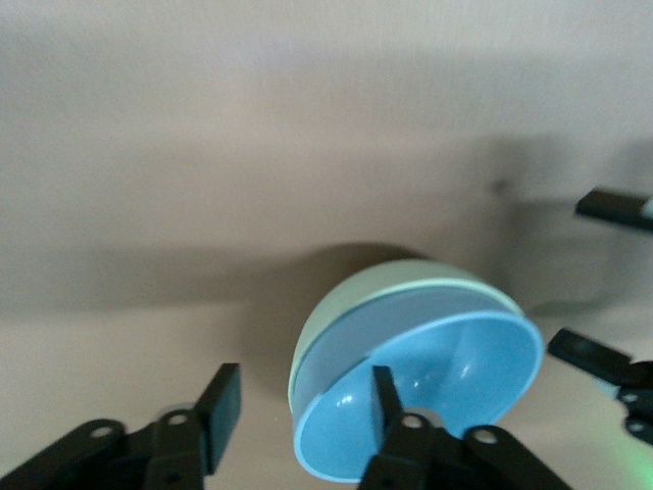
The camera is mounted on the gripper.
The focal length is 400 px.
- on the wrist cam picture how far up or down is the green bowl near (333,303) from where the fingers aim
Round it.
- up: 3 centimeters
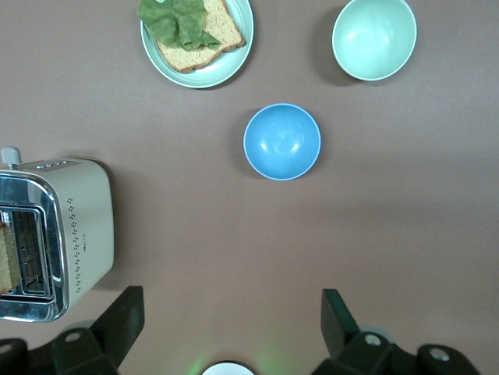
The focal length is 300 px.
- on the wrist cam picture how far up or down is the blue bowl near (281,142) from where the fingers aim
Round it.
- up: 12 centimeters
